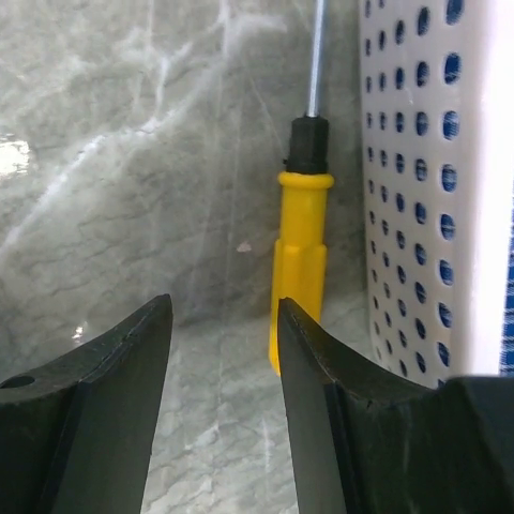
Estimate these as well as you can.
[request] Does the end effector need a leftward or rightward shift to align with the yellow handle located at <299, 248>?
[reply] right
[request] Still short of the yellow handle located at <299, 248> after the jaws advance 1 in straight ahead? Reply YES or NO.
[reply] NO
